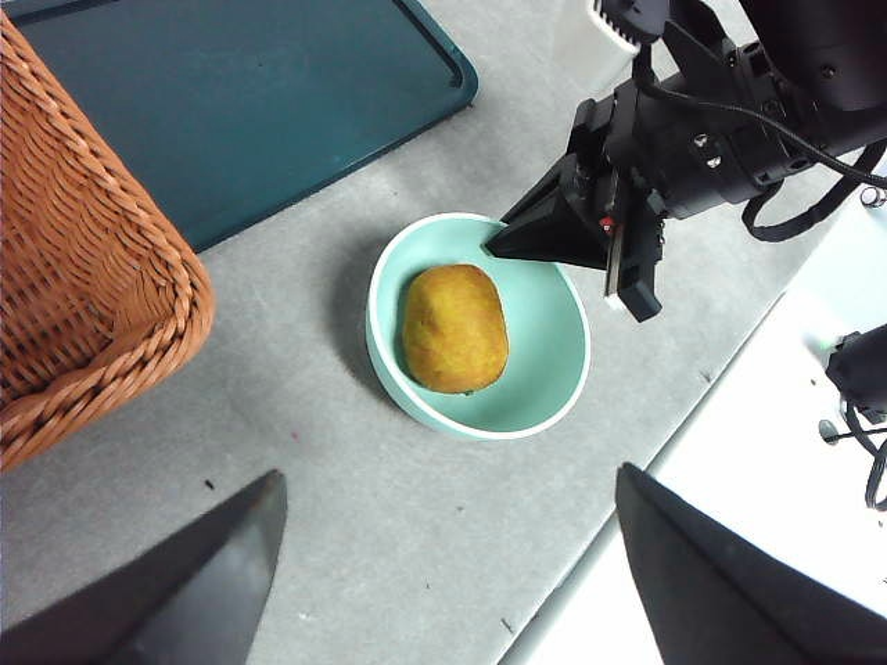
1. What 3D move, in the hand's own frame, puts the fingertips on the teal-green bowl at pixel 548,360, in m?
Right by 0.051m / down by 0.064m / forward by 0.213m
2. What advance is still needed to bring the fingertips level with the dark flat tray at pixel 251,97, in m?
~0.284m
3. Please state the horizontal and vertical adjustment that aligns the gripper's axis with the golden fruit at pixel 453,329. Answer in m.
Left by 0.001m / down by 0.036m
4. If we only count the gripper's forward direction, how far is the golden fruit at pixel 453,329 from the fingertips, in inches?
~7.4in
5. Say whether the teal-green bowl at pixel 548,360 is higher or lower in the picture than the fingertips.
Higher
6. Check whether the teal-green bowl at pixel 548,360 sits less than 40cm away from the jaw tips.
Yes
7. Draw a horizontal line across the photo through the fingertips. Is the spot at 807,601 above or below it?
Below
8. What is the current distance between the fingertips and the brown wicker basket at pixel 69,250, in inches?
~9.4in
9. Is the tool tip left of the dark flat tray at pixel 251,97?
No
